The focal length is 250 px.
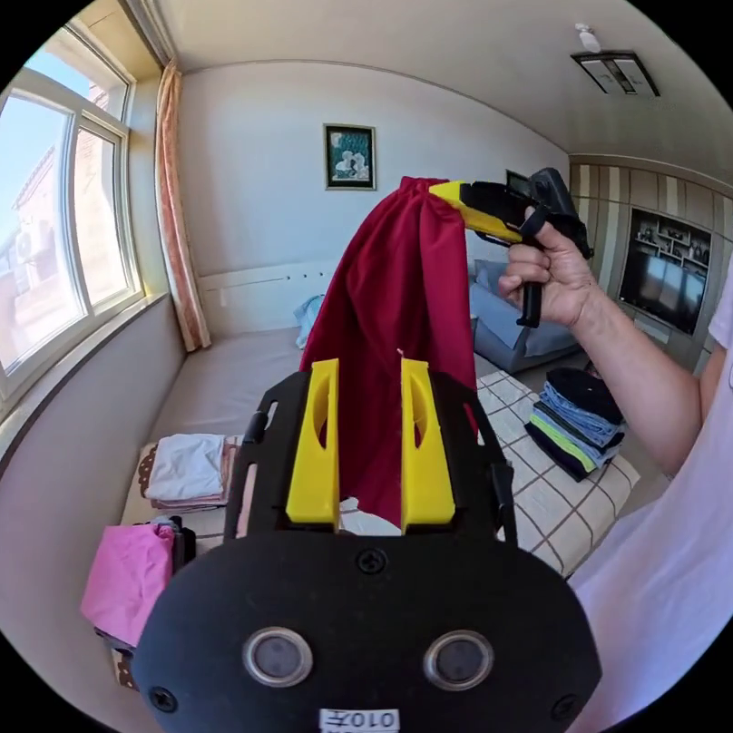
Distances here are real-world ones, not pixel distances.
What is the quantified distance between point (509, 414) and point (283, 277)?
188.8 cm

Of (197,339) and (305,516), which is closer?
(305,516)

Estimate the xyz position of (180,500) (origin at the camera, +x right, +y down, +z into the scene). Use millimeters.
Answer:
(-538, 391, 558)

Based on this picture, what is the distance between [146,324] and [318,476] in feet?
5.164

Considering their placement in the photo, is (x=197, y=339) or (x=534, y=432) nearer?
(x=534, y=432)

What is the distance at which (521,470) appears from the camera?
78.1 centimetres

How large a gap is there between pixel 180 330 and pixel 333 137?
198.3 centimetres

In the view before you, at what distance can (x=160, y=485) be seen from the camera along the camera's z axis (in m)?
0.564

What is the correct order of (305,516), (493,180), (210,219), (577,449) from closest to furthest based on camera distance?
(305,516) → (577,449) → (210,219) → (493,180)

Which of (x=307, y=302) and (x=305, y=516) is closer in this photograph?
(x=305, y=516)

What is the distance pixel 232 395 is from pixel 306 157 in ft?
6.301

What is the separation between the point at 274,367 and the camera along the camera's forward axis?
1430 mm

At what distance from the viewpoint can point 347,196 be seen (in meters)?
1.894

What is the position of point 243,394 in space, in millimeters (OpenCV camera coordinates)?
(-619, 140, 1189)

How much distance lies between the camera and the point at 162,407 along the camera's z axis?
1.072m

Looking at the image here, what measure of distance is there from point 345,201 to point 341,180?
0.655 ft

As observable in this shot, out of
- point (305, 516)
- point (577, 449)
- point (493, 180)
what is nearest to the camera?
point (305, 516)

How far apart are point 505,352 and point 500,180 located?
2035mm

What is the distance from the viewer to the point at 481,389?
4.058 feet

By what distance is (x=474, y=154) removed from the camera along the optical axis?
2018 mm

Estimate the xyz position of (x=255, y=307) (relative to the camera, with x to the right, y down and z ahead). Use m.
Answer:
(-0.926, -0.495, 1.966)

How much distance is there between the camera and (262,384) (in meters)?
1.268

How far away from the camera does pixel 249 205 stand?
1656mm
